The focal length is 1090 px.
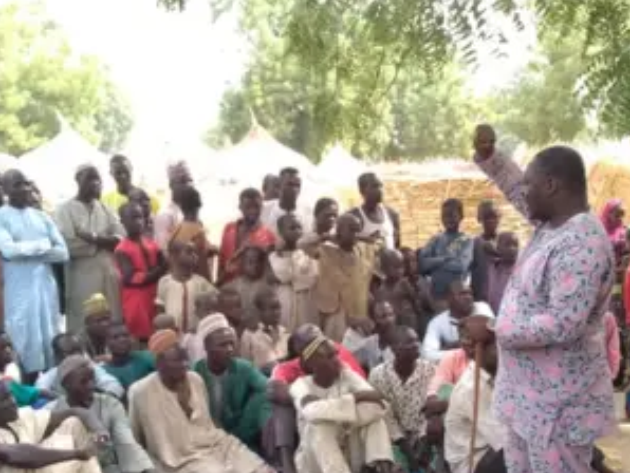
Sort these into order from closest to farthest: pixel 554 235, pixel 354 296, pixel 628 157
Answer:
pixel 554 235, pixel 354 296, pixel 628 157

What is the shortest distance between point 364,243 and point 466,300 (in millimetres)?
1586

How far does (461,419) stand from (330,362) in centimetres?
92

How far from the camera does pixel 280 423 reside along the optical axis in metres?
7.25

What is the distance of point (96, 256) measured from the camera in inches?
352

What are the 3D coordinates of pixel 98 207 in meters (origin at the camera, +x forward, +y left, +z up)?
(9.02, 1.79, 0.23)

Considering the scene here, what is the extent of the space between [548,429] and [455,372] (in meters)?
2.65

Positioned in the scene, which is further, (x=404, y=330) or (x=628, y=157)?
(x=628, y=157)

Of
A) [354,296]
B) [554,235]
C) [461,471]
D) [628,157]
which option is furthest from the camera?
[628,157]

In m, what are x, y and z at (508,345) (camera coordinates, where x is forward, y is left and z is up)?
(4.80, -0.86, -0.48)

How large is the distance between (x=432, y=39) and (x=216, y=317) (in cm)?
351

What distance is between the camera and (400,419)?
7426 mm

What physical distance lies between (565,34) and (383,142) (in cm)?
115

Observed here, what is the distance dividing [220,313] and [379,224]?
2144mm

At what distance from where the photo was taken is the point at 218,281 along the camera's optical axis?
9.34 metres

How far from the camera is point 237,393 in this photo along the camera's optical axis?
761 cm

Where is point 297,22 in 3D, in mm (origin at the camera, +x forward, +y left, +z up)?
(5000, 82, 958)

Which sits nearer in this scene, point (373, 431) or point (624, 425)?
point (373, 431)

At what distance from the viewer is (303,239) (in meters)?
9.11

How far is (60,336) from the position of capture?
789 centimetres

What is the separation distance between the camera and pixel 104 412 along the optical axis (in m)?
6.75

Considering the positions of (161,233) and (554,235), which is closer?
(554,235)

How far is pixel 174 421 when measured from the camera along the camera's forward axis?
7130mm
